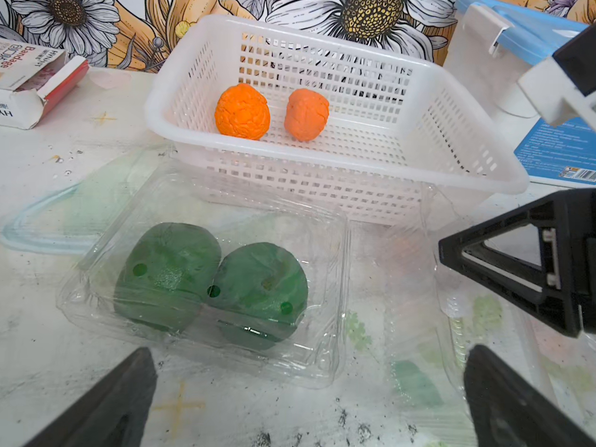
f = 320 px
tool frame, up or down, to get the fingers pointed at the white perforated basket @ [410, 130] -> down
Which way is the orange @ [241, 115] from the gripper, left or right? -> left
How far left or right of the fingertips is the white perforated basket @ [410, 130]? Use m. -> right 0.147 m
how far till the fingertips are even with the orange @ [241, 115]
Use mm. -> 300 mm
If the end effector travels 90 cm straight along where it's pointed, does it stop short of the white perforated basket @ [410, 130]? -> no
